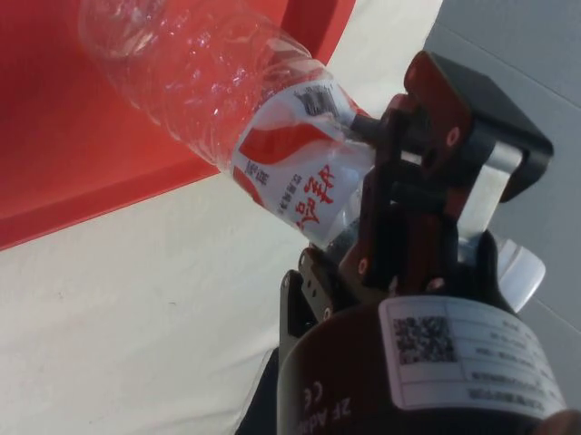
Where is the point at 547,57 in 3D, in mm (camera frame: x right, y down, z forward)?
(503, -335, 1095)

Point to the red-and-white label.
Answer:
(296,172)

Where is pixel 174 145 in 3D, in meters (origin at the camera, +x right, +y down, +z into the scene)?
(-0.083, -0.058, 0.390)

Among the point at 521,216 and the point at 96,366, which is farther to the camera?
the point at 521,216

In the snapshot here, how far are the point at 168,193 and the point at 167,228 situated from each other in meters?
0.042

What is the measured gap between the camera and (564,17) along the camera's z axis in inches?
41.24

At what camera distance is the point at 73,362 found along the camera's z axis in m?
0.486

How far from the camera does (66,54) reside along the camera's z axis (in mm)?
283

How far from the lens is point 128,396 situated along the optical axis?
0.621m

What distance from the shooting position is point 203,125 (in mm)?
242

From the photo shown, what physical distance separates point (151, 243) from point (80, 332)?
95 millimetres

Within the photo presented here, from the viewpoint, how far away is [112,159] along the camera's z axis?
0.353 m

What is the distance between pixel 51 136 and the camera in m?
0.308

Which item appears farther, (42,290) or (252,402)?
(252,402)

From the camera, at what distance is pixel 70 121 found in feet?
1.021

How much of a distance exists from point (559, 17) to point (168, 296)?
0.934 m

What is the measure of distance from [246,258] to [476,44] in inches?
32.67

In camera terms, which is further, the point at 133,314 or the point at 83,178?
the point at 133,314
